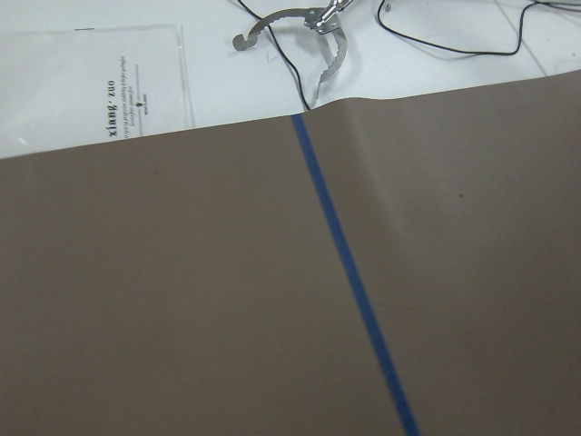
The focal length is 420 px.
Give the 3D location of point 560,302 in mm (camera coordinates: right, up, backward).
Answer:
(216, -65, -338)

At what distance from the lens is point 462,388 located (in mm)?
303

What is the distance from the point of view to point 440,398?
29.9 centimetres

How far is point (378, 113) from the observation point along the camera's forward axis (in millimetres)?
406

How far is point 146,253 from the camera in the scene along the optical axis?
1.075ft

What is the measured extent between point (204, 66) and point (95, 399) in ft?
1.368

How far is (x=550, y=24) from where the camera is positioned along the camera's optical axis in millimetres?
649

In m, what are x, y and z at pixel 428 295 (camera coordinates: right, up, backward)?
(0.108, -0.059, -0.331)

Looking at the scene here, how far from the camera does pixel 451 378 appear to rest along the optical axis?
1.002 ft

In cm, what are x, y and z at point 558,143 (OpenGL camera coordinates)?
(26.0, 7.5, -40.9)

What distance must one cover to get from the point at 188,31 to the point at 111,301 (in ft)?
1.353

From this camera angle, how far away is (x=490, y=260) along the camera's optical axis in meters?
0.349

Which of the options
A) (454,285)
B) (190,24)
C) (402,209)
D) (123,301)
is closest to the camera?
(123,301)

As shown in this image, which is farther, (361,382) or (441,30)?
(441,30)

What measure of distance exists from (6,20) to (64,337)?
48.8 centimetres

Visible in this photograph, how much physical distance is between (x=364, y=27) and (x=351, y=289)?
442mm

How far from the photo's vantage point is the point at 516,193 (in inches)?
14.96

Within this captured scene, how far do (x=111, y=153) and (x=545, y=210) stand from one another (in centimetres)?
38.4

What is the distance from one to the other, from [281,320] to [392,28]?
0.491m

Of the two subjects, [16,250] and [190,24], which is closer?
[16,250]

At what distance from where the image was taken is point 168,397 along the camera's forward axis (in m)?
0.286

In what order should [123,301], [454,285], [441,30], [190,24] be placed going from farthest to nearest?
[441,30] > [190,24] > [454,285] > [123,301]

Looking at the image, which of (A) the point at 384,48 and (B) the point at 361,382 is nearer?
(B) the point at 361,382
